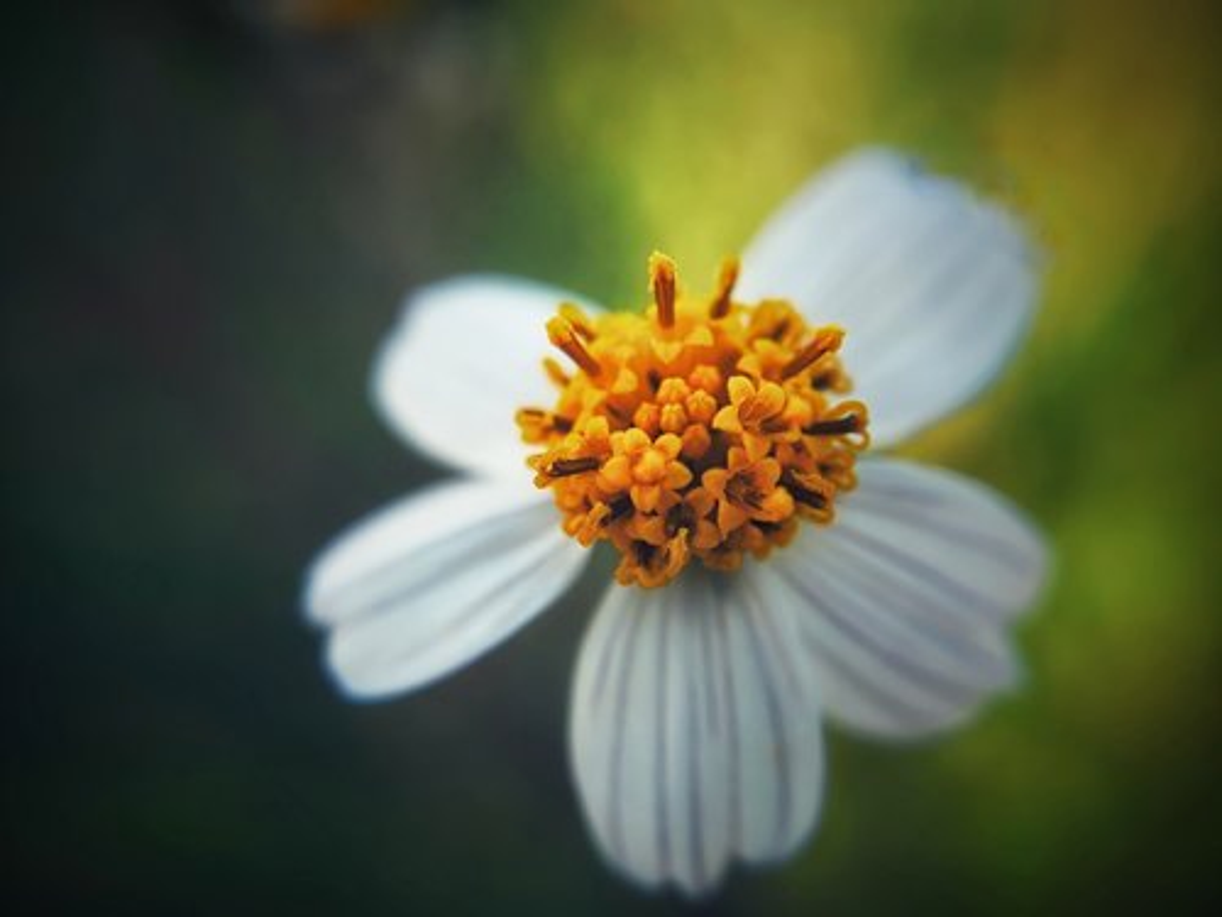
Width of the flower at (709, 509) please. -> 1.0 inches
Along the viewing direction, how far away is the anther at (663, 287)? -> 2.4 inches
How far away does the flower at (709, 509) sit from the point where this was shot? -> 2.3 inches
